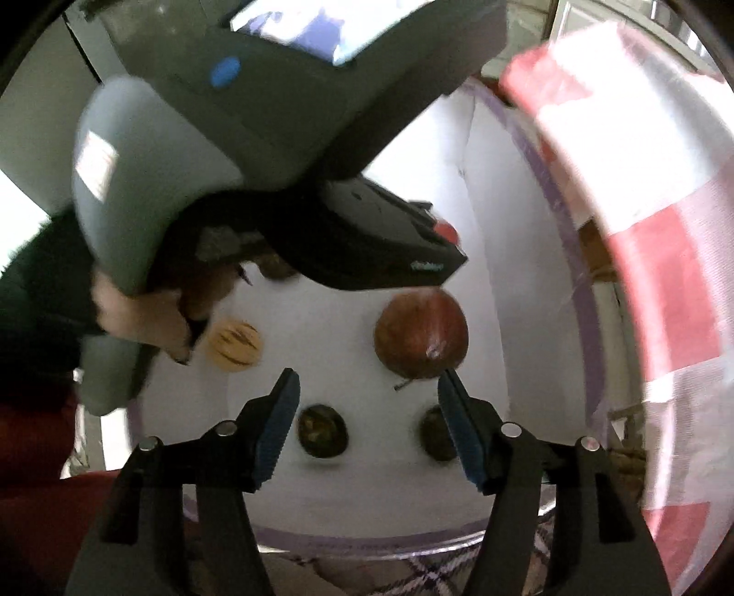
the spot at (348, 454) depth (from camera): 19 cm
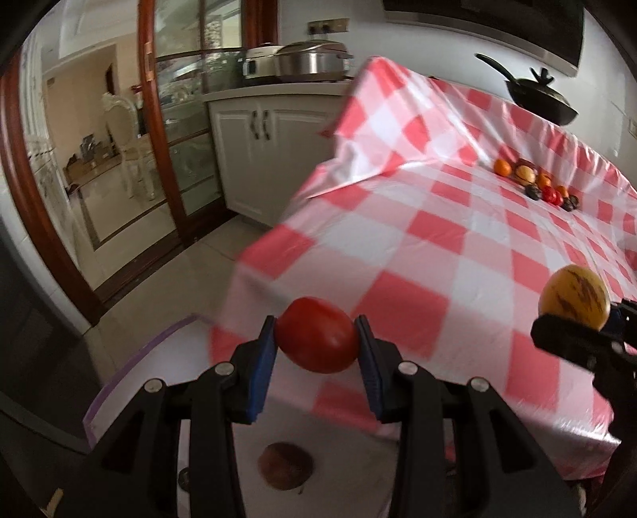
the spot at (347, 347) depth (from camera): 10 cm
